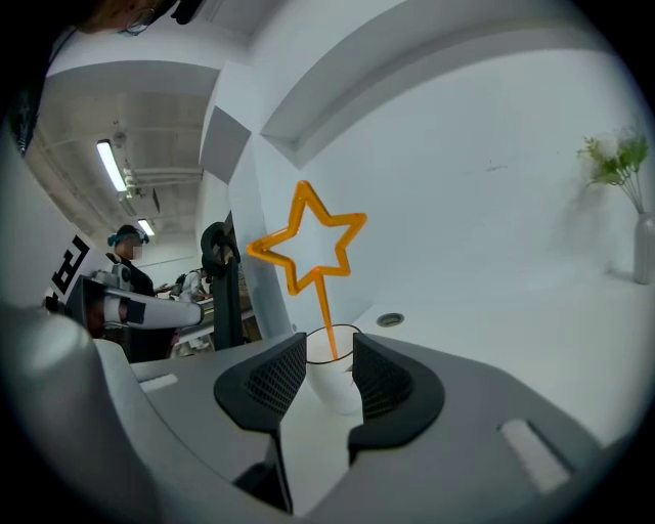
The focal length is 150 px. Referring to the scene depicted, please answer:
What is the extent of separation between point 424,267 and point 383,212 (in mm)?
180

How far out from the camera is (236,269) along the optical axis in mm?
378

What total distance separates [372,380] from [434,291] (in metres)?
0.36

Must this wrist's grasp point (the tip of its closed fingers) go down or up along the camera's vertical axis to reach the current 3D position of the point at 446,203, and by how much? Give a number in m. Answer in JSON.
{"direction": "up", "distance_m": 0.180}

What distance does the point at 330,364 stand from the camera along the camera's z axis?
133 mm

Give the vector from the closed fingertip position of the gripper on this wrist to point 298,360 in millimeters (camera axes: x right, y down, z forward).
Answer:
(-14, 15, -15)

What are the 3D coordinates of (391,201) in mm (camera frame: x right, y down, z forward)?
(163, -153, 378)

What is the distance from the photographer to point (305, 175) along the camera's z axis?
1.874ft

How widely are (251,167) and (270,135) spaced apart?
162mm

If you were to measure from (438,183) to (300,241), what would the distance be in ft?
1.46

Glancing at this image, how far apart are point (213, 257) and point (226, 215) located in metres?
0.83

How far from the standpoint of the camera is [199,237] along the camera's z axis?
10.981 ft

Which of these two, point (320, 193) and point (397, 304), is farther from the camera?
point (320, 193)

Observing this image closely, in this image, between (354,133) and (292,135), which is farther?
(292,135)

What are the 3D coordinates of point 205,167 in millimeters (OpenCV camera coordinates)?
(-673, -499, 631)

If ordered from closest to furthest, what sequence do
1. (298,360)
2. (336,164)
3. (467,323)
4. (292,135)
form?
(298,360) → (467,323) → (336,164) → (292,135)

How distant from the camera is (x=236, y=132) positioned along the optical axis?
463 mm

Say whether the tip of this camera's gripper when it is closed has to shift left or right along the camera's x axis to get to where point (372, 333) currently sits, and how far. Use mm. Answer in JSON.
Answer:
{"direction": "right", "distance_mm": 99}

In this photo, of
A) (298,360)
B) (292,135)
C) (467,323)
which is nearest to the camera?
(298,360)

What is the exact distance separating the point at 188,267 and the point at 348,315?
5981 mm

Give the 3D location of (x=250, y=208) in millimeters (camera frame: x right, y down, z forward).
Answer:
(-301, -194, 535)

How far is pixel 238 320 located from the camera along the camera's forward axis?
0.36 meters

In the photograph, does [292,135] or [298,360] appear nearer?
[298,360]

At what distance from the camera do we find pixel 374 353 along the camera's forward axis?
0.08 meters

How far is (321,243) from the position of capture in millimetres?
574

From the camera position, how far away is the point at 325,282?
1.967ft

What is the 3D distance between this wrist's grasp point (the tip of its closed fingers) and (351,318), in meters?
0.47
